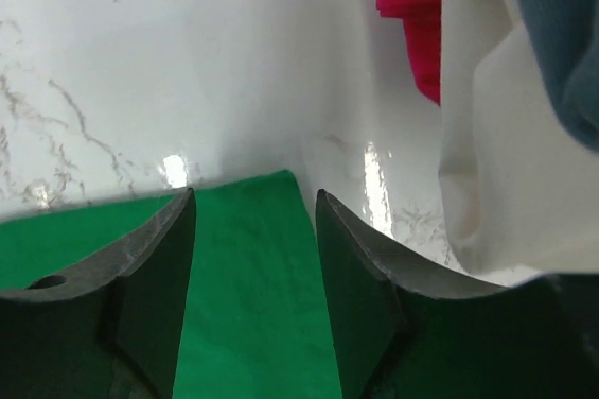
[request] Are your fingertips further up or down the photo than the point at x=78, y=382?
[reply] Up.
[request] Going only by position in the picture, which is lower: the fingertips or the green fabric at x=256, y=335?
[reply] The green fabric at x=256, y=335.
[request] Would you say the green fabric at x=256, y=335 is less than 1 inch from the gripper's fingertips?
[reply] No.
